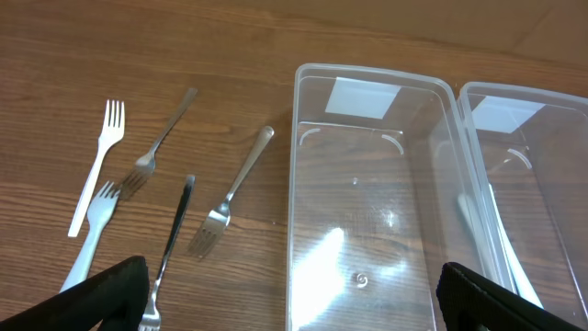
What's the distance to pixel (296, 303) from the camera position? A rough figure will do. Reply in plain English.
It's about 0.31 meters away.
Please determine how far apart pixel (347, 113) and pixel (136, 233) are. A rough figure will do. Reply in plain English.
Roughly 0.30 meters.
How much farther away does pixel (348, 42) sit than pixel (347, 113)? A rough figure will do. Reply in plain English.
Something like 0.11 meters.
